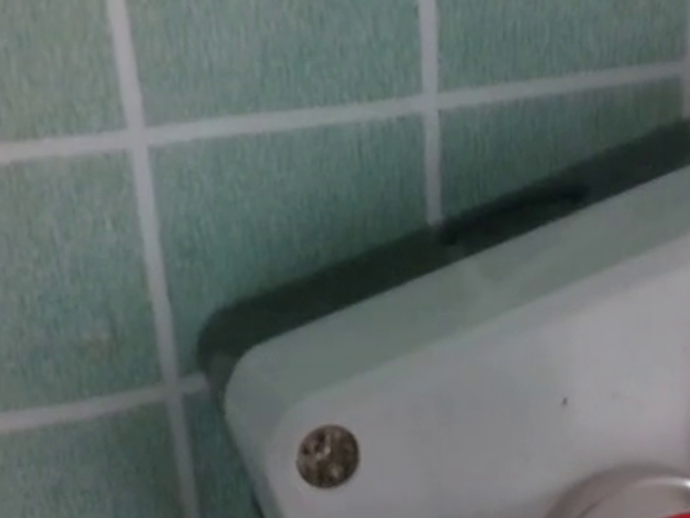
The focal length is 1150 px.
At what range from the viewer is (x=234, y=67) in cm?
17.8

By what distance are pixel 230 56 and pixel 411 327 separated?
0.064m

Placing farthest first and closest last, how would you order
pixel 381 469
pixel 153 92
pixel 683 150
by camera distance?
pixel 683 150 → pixel 153 92 → pixel 381 469

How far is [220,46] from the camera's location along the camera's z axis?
0.580 feet

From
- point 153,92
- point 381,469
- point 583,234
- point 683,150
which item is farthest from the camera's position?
point 683,150

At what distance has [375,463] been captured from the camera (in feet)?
0.402

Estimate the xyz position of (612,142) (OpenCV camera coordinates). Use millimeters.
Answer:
(44, -19, 193)

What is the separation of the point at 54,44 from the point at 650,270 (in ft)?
0.305

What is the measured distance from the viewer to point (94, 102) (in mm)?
174

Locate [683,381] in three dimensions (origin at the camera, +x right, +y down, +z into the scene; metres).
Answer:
(0.038, 0.014, 0.129)

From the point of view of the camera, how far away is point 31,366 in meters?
0.176

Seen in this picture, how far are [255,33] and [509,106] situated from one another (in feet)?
0.139

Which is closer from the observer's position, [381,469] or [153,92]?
[381,469]

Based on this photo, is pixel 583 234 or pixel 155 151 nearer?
pixel 583 234

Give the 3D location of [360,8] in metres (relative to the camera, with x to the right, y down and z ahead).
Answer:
(0.002, -0.038, 0.181)

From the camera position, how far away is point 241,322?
182 millimetres

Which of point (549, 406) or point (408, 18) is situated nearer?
point (549, 406)

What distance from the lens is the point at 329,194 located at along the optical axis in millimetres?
183

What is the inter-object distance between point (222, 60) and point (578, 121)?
59mm

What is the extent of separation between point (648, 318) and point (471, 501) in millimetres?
28

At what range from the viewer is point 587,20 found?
190 mm

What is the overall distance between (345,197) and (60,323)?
48mm

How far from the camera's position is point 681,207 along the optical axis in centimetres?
14.1
